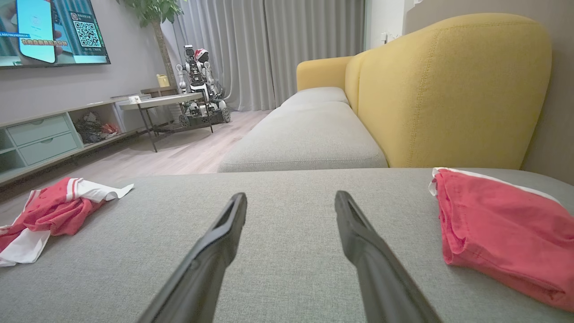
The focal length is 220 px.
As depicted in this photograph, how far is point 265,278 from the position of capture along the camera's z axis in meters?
0.25

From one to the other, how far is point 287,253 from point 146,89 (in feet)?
10.79

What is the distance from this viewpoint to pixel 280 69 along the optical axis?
3.61 m

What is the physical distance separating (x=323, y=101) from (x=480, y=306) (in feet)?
5.23

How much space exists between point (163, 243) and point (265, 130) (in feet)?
2.22

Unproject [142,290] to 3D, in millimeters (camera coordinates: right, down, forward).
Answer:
(-170, 130, 256)

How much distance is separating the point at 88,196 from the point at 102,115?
8.409ft

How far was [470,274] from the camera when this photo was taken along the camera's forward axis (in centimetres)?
22.7

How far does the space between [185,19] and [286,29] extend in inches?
66.26

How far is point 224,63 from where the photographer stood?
3729mm

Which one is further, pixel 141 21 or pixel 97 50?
pixel 141 21

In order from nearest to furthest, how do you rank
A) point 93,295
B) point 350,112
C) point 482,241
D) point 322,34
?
point 482,241 < point 93,295 < point 350,112 < point 322,34

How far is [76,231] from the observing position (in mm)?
371

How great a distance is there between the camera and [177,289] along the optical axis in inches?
2.38

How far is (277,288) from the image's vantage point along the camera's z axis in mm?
239

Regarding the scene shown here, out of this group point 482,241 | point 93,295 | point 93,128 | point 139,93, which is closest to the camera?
point 482,241

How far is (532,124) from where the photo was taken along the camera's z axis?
0.49 m

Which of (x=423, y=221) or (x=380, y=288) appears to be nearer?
(x=380, y=288)

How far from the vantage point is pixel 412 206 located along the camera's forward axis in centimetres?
33.6

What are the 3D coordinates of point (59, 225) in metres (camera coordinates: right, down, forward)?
(-0.376, 0.076, 0.351)

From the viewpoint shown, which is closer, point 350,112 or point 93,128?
point 350,112

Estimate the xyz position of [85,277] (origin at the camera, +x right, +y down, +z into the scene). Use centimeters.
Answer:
(-26.4, 12.9, 28.0)

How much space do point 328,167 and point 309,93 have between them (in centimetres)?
172.4
